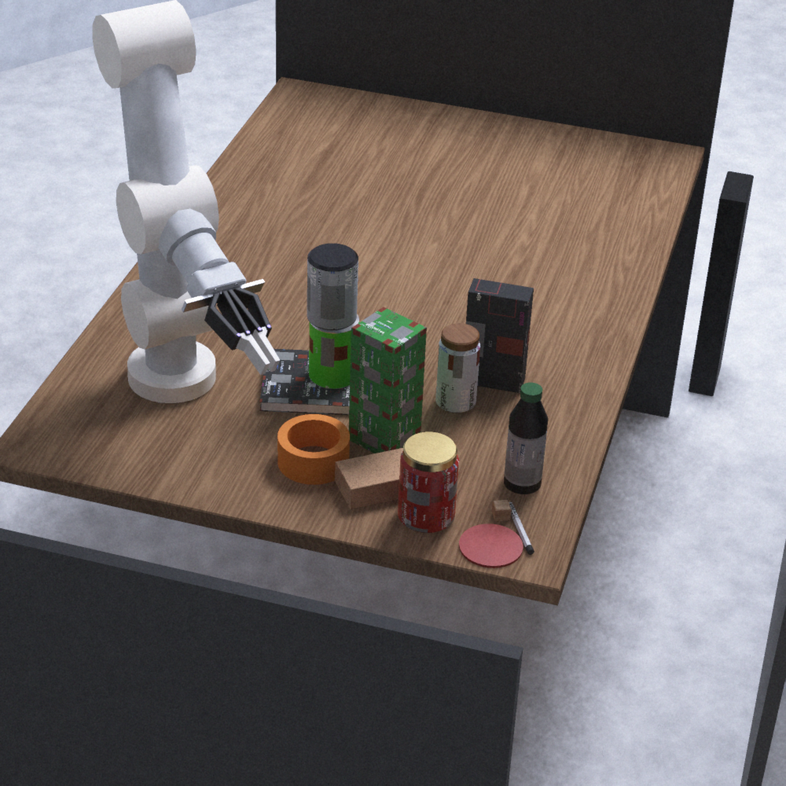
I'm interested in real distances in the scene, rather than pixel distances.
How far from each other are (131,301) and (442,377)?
472 mm

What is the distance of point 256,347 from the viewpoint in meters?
2.419

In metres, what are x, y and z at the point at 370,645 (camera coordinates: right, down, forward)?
(-0.026, 0.291, 2.101)

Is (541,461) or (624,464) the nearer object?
(541,461)

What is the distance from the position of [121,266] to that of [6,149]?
64.4cm

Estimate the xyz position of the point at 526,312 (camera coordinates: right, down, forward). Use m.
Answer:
(0.197, -0.119, 2.704)

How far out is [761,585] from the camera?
3.409 meters

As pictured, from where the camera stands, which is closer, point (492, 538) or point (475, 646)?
point (475, 646)

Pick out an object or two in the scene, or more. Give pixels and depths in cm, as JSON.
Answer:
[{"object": "can", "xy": [332, 286], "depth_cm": 263.5}]

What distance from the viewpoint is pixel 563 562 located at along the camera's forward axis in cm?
248.0

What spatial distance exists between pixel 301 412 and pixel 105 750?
623 mm

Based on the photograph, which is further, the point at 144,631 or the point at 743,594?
the point at 743,594

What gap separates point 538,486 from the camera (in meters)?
2.599

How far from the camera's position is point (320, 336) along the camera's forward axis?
8.853ft

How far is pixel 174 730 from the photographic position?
2.284 meters

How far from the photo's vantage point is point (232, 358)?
283.8 cm

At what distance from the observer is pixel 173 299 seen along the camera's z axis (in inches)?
104.81

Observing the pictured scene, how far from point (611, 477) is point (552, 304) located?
0.752 metres
